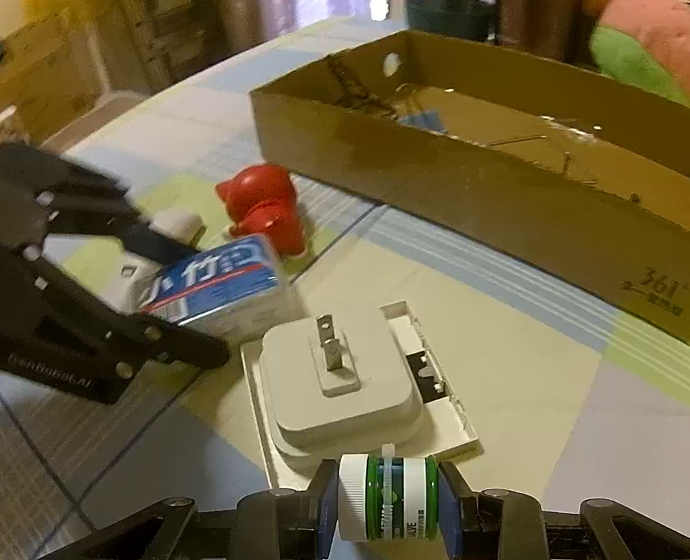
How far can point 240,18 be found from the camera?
196.0cm

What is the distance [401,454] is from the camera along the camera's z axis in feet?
0.60

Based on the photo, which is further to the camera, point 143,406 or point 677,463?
point 143,406

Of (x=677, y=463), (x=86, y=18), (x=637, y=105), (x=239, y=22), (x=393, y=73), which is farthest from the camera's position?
(x=239, y=22)

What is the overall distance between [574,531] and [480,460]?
0.11 meters

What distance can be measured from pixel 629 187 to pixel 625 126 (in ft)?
0.25

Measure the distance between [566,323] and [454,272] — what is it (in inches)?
2.72

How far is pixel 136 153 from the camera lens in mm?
426

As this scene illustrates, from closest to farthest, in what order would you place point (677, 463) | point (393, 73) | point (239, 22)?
point (677, 463)
point (393, 73)
point (239, 22)

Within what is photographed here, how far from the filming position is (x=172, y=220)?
0.31 meters

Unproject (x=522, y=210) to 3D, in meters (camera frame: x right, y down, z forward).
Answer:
(0.094, -0.040, 0.243)

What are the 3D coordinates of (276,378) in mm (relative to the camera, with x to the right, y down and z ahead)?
(-28, 39, 186)

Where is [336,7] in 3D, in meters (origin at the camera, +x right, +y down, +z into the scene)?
(-0.057, -1.069, 1.629)

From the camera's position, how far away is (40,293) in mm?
151

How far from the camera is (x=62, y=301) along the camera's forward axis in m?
0.16

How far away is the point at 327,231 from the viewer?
30.4cm

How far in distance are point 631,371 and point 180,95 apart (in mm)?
546

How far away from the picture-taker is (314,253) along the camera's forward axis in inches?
11.42

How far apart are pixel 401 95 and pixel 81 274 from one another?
33.5 cm

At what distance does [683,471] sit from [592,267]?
0.12 m

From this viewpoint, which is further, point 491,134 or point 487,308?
point 491,134

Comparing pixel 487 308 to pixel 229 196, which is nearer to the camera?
pixel 487 308

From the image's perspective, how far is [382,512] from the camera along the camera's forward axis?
0.12 m
